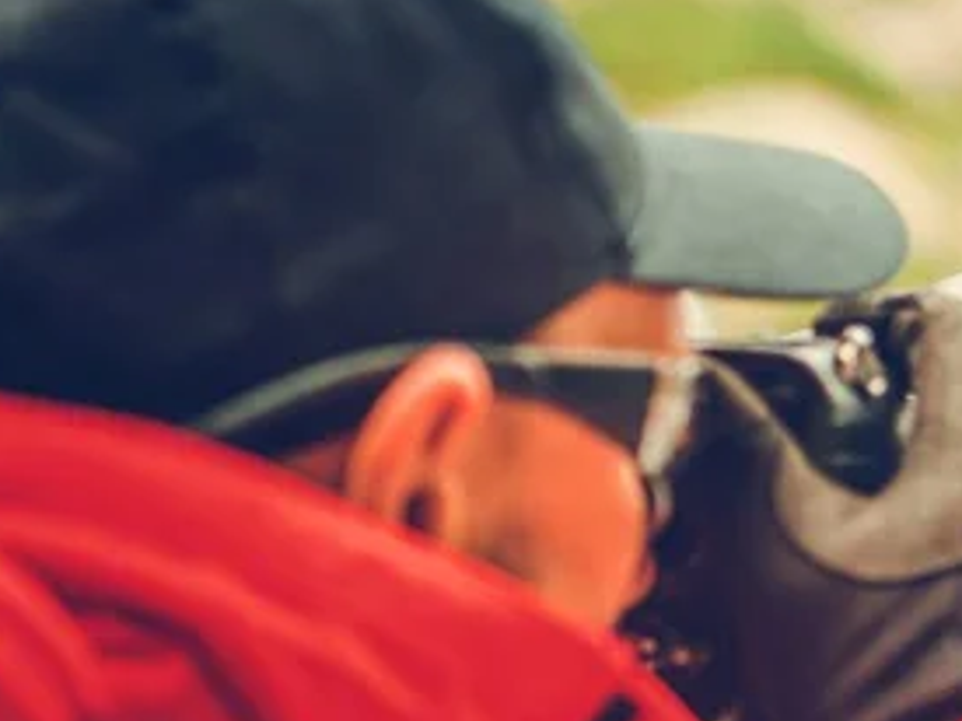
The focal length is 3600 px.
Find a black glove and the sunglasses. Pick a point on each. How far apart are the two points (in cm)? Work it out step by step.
Black glove: pixel (900, 568), depth ≈ 95.2 cm
Sunglasses: pixel (515, 372), depth ≈ 92.0 cm
Difference across the image ≈ 11.1 cm
Depth difference = 95.2 - 92.0 = 3.2 cm
Straight-line distance = √(difference across the image² + depth difference²) = √(11.1² + 3.2²) = 11.6 cm
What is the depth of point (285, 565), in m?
0.873
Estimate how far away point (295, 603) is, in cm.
87.3
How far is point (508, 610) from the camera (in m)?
0.899
